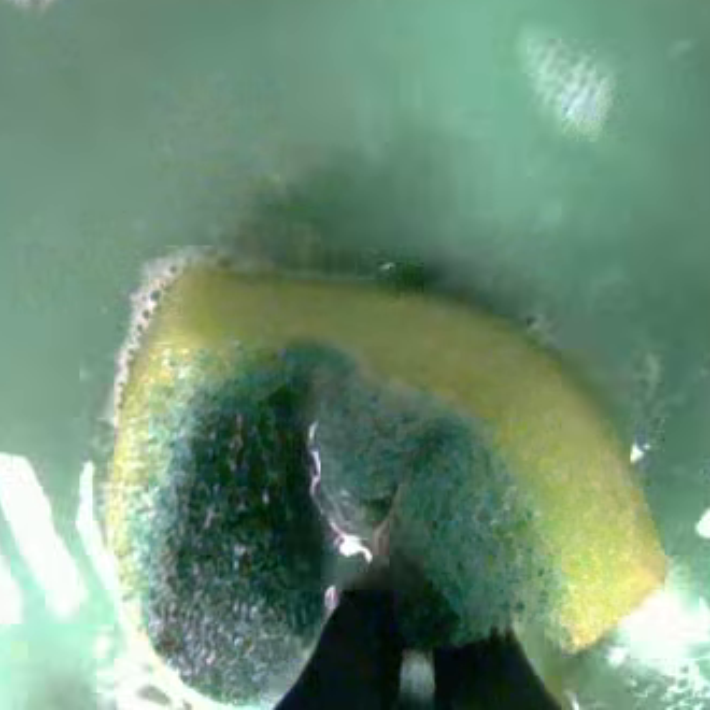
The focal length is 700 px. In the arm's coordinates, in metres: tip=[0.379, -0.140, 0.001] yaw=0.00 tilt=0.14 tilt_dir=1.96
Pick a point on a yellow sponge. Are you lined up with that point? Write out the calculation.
Yellow sponge: at (379, 472)
Where the gripper would land: (424, 538)
Gap right in the picture ≈ -0.004 m
Gap up in the picture ≈ 0.020 m
Picture right, in the arm's axes = (cos(yaw), sin(yaw)) = (cos(0.00), sin(0.00)) = (1.000, 0.000)
Picture up, in the arm's axes = (-sin(yaw), cos(yaw)) = (0.000, 1.000)
Move = gap right × picture right + gap up × picture up = -0.004 × (1.000, 0.000) + 0.020 × (0.000, 1.000) = (-0.004, 0.020) m
Goal = tip + move = (0.379, -0.140) + (-0.004, 0.020) = (0.375, -0.120) m
Length of the move = √((-0.004)² + 0.020²) = 0.02040 m
Lined up (within 0.02 m)? 0.02040 ≥ 0.02, so no
